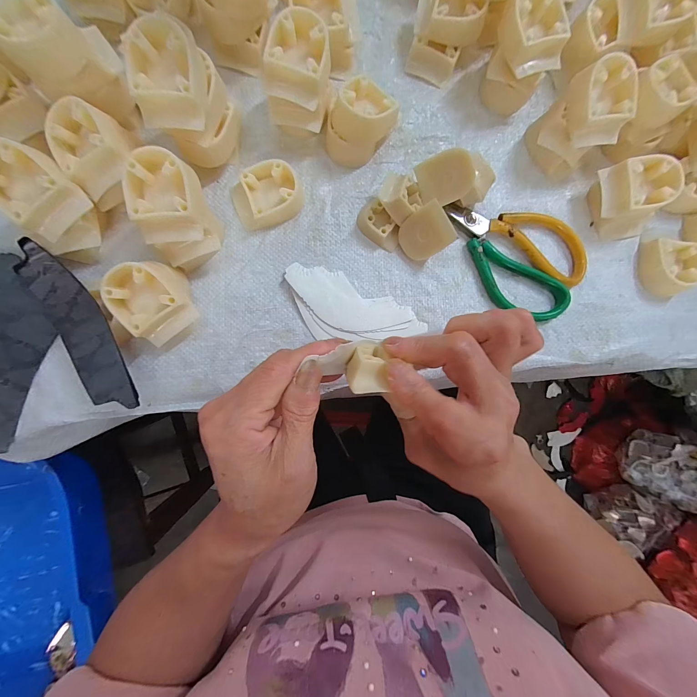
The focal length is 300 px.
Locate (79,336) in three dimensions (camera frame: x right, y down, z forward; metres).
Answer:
(-0.209, -0.009, 0.235)

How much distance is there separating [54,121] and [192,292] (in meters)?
0.149

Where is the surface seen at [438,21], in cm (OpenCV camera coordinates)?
(8.2, -29.6, 27.4)

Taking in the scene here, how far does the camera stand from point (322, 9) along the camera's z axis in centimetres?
26.5

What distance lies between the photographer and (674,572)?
0.765 metres

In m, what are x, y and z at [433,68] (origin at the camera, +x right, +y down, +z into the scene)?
(0.084, -0.275, 0.299)

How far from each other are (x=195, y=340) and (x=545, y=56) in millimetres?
397

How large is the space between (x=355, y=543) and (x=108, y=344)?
25.5cm

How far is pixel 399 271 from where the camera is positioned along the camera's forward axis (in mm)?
290

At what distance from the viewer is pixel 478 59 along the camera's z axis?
30.9 centimetres

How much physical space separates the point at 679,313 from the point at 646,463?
82.8 centimetres

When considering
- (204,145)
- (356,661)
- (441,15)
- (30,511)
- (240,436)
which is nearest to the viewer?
(240,436)

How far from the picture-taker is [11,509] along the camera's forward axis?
0.468m

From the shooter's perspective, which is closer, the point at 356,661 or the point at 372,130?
the point at 356,661

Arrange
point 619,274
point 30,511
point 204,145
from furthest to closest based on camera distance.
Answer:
point 30,511 > point 619,274 > point 204,145

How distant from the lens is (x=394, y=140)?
0.296 metres

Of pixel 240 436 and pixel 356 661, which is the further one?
pixel 356 661

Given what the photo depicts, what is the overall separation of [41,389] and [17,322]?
5.8 cm

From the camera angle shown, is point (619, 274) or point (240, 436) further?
point (619, 274)

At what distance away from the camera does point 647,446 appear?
861mm

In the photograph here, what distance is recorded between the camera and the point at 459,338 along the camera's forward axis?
5.84 inches

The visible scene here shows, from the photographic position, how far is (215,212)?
0.278m

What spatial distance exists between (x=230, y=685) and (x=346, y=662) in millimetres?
65
